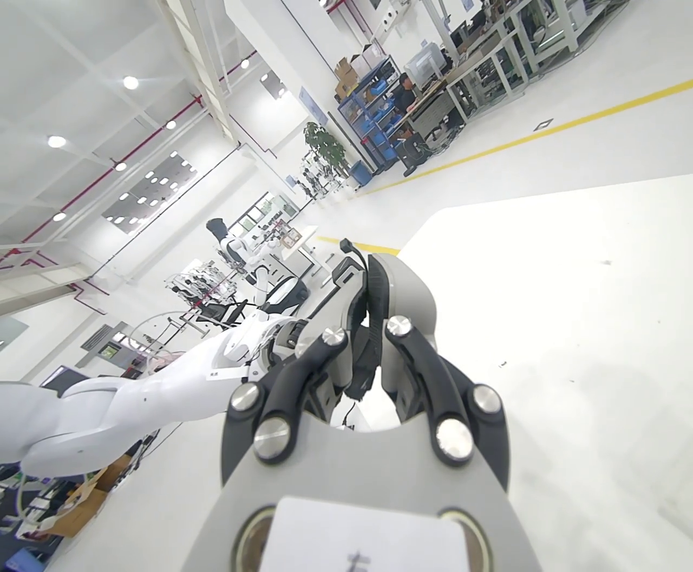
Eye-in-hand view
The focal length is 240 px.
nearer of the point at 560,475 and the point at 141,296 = the point at 560,475
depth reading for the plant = 4.9 m
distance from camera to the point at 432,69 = 3.5 m
